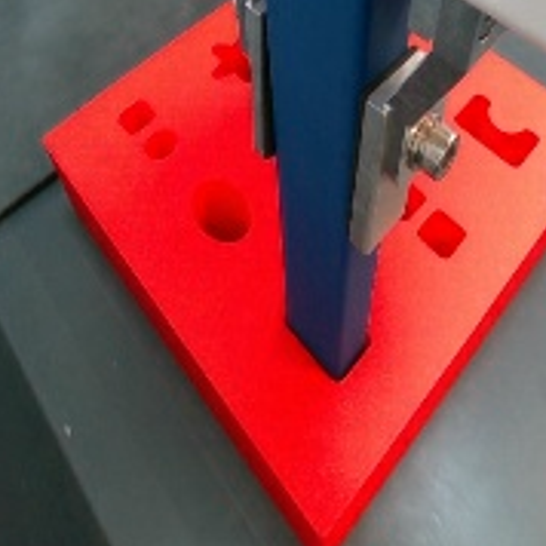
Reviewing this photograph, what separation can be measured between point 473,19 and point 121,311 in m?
0.237

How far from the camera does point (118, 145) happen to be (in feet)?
0.901

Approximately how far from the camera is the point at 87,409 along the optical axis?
26.0cm

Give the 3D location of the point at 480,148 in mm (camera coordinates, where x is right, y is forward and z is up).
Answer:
(113, 256, 51)

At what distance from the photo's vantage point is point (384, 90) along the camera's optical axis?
11.2 centimetres

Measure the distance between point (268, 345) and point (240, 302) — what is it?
0.022 metres

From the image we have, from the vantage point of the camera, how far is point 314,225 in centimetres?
15.5

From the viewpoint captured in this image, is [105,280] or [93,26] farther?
[93,26]

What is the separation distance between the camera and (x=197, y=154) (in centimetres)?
26.7

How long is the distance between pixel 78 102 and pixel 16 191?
61mm

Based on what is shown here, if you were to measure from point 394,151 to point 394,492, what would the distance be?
0.506ft

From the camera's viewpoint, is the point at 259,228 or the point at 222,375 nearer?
the point at 222,375

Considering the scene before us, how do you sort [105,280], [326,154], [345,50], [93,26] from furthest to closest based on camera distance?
[93,26]
[105,280]
[326,154]
[345,50]

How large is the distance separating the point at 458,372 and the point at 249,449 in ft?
0.361

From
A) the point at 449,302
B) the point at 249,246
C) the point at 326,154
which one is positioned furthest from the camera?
the point at 249,246

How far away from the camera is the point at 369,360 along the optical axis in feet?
0.682

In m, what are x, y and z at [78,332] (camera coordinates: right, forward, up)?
(-0.112, 0.281, -0.026)

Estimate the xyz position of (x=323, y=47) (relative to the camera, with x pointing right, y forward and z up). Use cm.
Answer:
(1.2, 11.1, 3.9)

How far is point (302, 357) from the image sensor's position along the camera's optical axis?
0.210 m

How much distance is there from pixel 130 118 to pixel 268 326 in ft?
0.461

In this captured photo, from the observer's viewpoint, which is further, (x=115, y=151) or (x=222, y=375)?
(x=115, y=151)

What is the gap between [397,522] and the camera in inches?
8.79

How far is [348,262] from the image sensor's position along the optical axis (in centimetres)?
15.5
